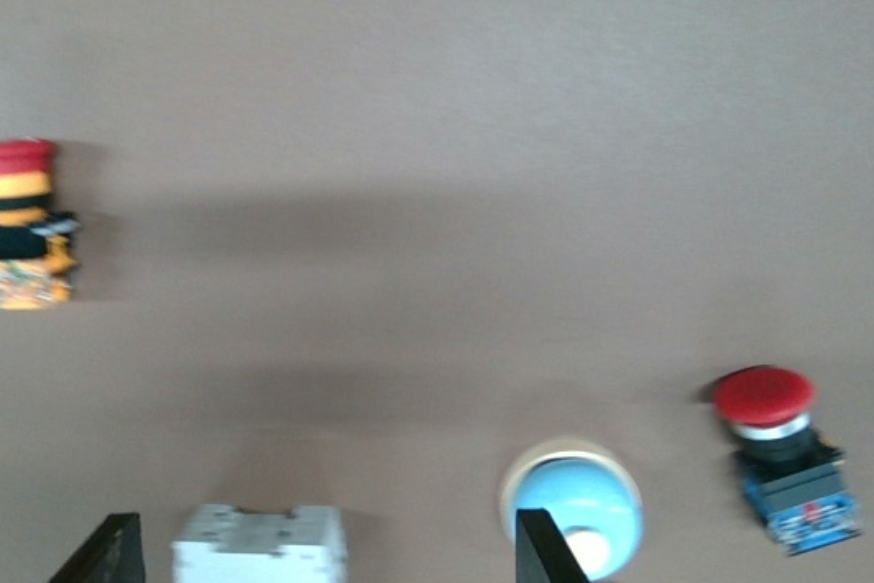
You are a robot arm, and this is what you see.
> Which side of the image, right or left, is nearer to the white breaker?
Left
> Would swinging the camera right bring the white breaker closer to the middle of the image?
No
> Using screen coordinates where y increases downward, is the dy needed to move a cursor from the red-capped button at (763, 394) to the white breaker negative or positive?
Positive
